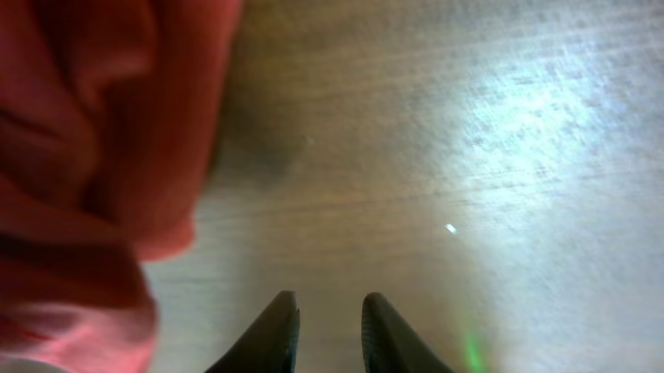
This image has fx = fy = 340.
more distant of the spot at pixel (608, 296) / the spot at pixel (540, 212):
The spot at pixel (608, 296).
viewer distance to the spot at pixel (314, 268):
15 cm.
the spot at pixel (549, 348) z-depth:
21 cm.
real distance the spot at pixel (608, 296) to the spot at pixel (540, 212):
9 cm.
